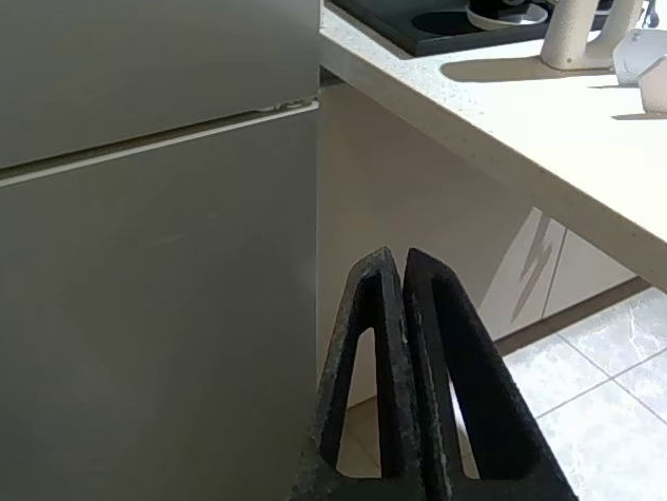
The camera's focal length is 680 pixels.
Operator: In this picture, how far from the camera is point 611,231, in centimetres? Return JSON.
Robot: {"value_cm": 54.5}
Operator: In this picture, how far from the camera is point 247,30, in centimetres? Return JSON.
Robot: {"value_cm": 73.9}
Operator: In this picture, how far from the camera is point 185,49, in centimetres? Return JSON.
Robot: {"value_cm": 71.4}
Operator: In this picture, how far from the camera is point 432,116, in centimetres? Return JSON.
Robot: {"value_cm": 70.9}
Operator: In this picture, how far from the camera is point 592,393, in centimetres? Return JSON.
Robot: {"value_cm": 152.2}
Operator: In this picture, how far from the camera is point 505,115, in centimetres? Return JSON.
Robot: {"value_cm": 68.7}
